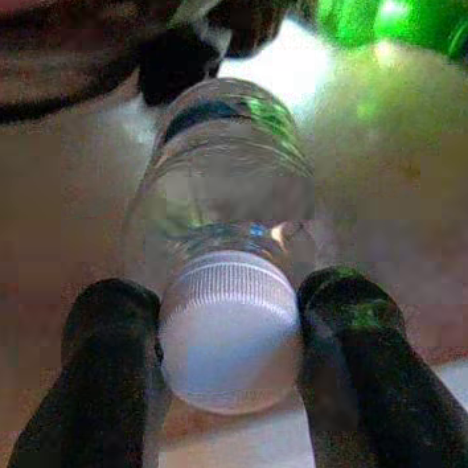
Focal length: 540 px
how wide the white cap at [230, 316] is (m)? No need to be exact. 0.02 meters
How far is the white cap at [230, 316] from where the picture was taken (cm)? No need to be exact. 9 centimeters
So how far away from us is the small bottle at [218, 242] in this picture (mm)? 105 millimeters
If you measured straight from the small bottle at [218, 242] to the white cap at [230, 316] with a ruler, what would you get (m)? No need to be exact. 0.02 meters
